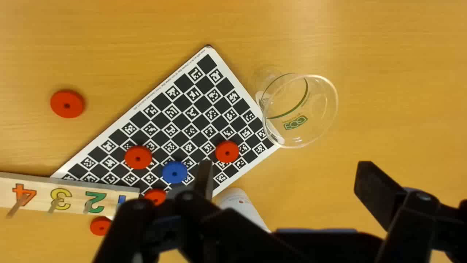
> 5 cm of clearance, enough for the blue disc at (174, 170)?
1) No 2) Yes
2
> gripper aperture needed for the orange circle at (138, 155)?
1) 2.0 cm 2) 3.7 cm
2
